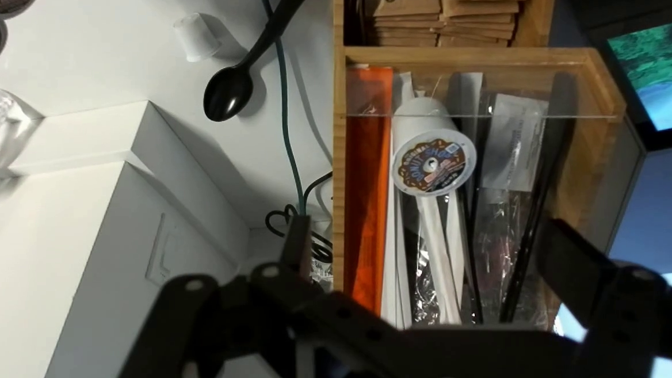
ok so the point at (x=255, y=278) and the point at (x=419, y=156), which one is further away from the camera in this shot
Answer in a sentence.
As for the point at (x=255, y=278) and the point at (x=419, y=156), the farther away is the point at (x=419, y=156).
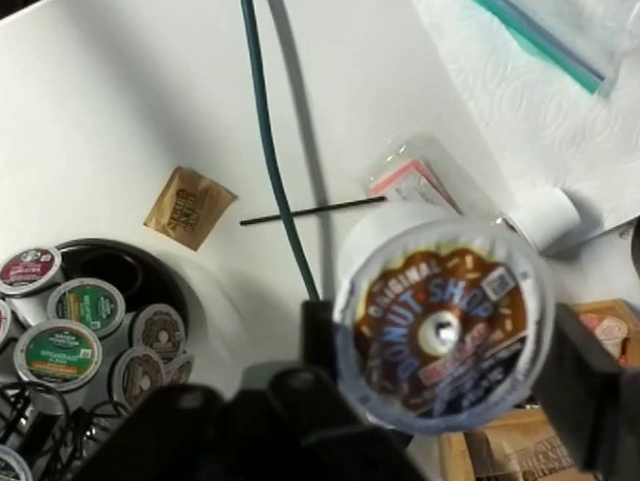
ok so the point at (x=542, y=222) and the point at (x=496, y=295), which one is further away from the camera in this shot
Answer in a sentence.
As for the point at (x=542, y=222) and the point at (x=496, y=295), the farther away is the point at (x=542, y=222).
